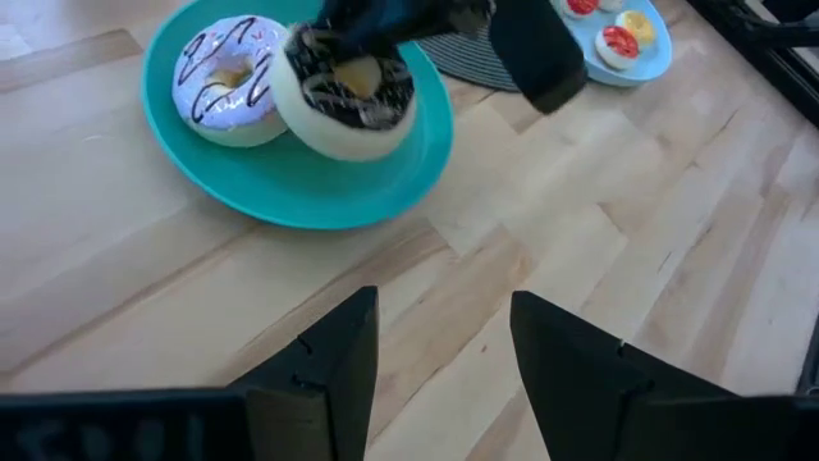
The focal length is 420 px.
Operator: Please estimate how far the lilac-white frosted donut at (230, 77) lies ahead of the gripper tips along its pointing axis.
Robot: ~0.169 m
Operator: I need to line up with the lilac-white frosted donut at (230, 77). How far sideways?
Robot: 0.121 m left
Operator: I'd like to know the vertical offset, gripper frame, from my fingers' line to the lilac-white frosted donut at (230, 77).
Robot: 0.060 m up
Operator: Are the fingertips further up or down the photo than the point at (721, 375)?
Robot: up
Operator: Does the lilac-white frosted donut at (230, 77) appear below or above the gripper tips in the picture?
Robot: above
